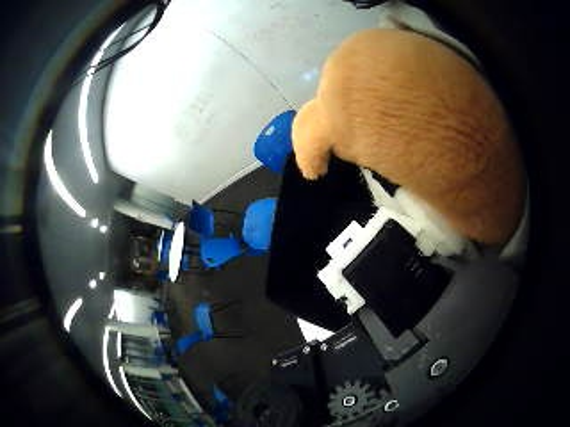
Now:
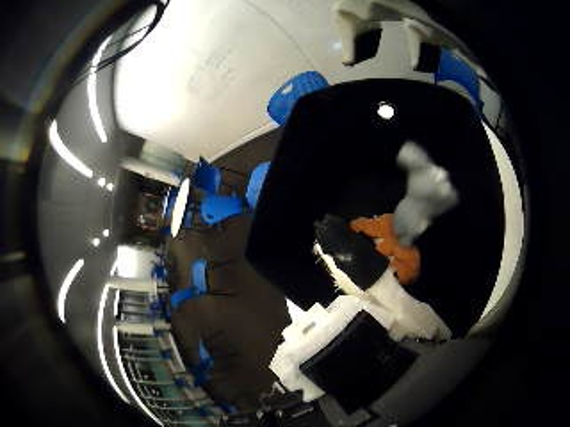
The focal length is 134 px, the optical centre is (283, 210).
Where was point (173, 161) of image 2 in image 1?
[163, 204]
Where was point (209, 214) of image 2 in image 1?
[207, 256]
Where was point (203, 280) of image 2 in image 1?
[209, 322]
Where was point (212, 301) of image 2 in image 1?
[220, 344]
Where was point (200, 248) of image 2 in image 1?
[200, 291]
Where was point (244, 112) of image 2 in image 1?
[230, 153]
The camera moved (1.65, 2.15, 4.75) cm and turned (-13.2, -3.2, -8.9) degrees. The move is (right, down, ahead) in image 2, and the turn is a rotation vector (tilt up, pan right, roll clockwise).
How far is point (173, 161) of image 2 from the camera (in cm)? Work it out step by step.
Same point in image 1: (163, 204)
Lens distortion: too large to triangulate
Estimated depth ≈ 355.0 cm
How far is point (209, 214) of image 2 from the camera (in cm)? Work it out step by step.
Same point in image 1: (207, 256)
Lens distortion: too large to triangulate
Estimated depth ≈ 80.0 cm
